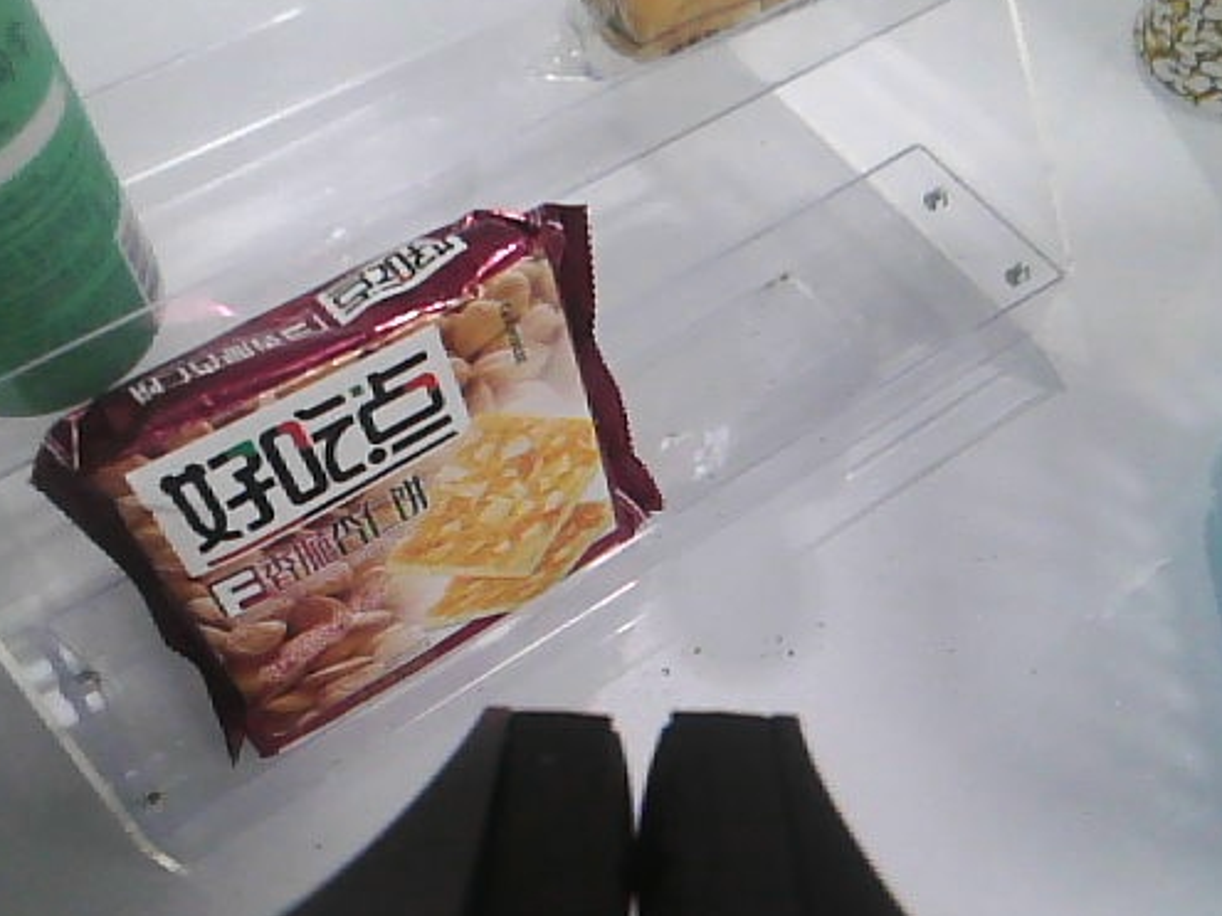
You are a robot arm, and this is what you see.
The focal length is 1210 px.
1. If a loop walks image rows from top to bottom, which of the dark snack packet near [391, 458] or the green bottle near [3, 260] does it hit last?
the dark snack packet
2. If this photo were mirrored left-to-right, would the dark snack packet near [391, 458] then appear to the right of the green bottle near [3, 260]?
no
3. The dark snack packet near [391, 458] should sit in the middle of the final image. Trimming is not allowed, only adding canvas: which side, left or right?
left
4. To slide the green bottle near [3, 260] away from the centre of the photo, which side of it should you push on, right or left?
right
